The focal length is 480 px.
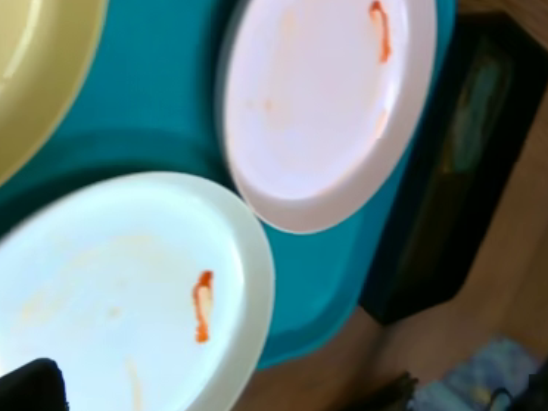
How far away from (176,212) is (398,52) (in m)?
0.19

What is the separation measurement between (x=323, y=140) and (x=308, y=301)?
5.41 inches

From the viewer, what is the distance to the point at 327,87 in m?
0.30

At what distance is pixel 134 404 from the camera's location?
0.27m

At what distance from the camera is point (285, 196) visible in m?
0.31

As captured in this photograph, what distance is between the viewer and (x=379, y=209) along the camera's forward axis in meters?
0.40

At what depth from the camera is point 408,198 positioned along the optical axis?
1.290 feet

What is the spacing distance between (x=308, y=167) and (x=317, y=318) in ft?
0.49

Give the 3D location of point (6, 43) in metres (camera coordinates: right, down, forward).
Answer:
(-0.093, -0.056, 0.170)

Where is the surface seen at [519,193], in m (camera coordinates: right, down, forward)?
(0.355, -0.017, 0.674)

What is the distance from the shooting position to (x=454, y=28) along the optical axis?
34.9 centimetres

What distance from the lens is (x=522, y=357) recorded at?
909mm

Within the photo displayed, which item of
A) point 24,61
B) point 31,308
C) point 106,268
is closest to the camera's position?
point 24,61

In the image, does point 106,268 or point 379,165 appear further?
point 379,165

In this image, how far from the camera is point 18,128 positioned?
6.93 inches

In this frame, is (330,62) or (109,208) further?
(330,62)

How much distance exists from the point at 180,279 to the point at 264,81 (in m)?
0.12

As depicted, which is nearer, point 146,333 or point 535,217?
point 146,333

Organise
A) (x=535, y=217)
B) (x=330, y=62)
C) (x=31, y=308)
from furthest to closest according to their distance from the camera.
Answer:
(x=535, y=217)
(x=330, y=62)
(x=31, y=308)

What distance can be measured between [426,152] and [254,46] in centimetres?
18.9

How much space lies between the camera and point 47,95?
17.7 cm

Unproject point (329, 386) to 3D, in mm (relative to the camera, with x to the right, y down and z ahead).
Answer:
(56, 184, 478)

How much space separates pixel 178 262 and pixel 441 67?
0.802 ft
